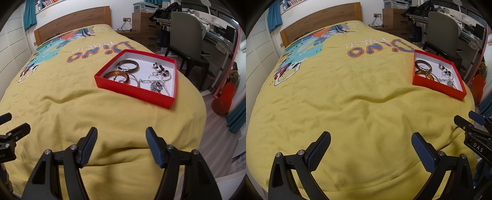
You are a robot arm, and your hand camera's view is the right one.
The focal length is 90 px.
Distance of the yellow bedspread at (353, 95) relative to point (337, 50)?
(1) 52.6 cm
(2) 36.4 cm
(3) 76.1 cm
2
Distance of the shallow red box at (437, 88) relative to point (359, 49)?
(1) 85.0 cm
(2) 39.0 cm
2
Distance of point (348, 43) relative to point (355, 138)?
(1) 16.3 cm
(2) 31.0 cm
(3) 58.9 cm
3
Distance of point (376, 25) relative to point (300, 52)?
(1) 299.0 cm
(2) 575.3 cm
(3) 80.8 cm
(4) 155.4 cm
4
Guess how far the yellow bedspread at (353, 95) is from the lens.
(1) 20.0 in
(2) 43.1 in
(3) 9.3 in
3
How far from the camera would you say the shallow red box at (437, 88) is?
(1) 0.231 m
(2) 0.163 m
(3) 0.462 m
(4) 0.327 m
1
